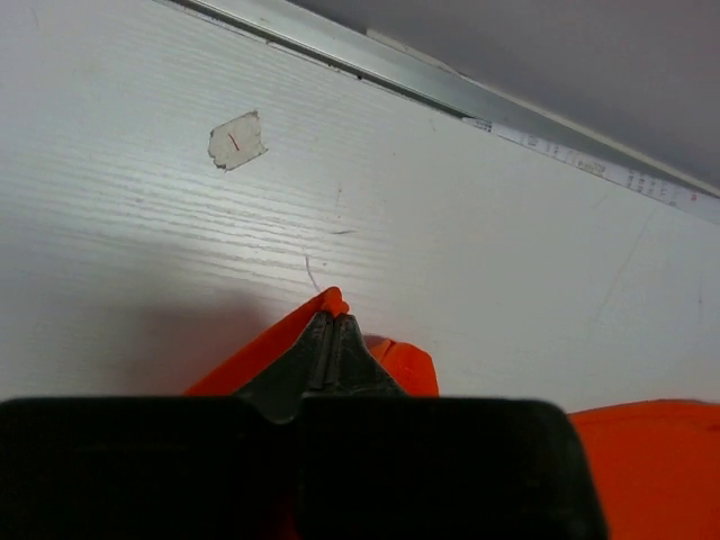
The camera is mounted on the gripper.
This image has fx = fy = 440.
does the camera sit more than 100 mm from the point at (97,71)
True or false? true
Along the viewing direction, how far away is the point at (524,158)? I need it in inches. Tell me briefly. Seen from the camera, the point at (524,158) lies at a depth of 11.0 in.
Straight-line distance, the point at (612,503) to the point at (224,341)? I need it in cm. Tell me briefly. The Euclidean distance from the point at (612,503) to the point at (224,341) measures 29.6 cm.
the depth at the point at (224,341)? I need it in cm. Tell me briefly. The point at (224,341) has a depth from the camera of 21.5 cm.
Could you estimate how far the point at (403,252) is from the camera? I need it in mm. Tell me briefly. Measured from the camera, the point at (403,252) is 250 mm away.
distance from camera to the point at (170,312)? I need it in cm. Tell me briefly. From where the picture was taken, the point at (170,312) is about 20.5 cm away.
